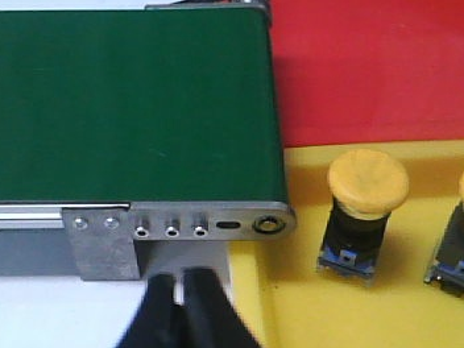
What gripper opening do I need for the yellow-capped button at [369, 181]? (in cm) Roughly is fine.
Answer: 4 centimetres
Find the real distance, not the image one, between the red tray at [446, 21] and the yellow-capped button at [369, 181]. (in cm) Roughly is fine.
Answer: 25 centimetres
